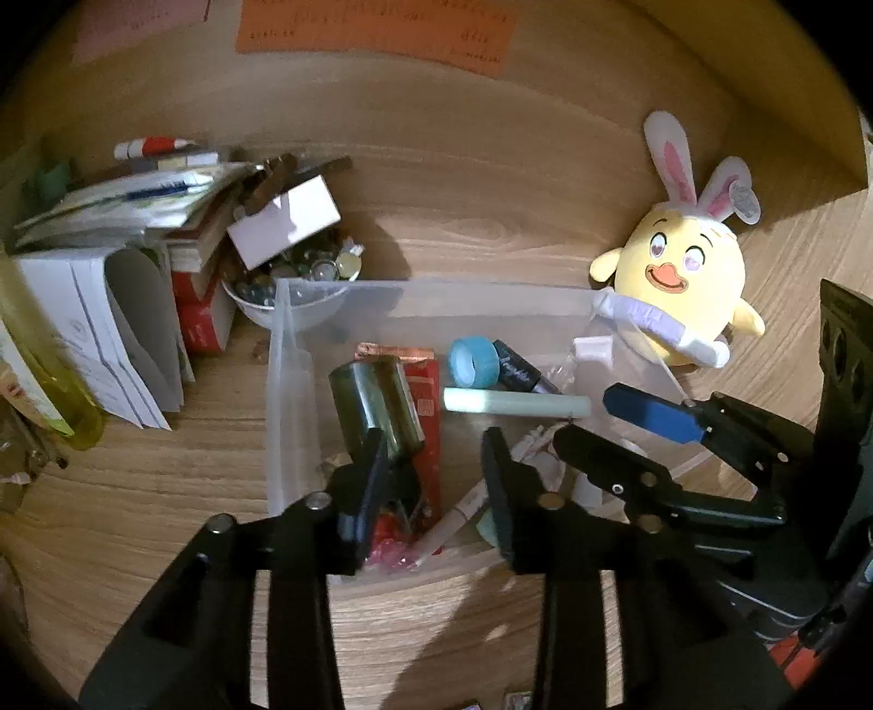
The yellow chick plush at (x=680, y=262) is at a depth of 255 mm.
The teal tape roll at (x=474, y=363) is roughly 36 mm across.
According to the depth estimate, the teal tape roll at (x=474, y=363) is 223 mm from the camera.
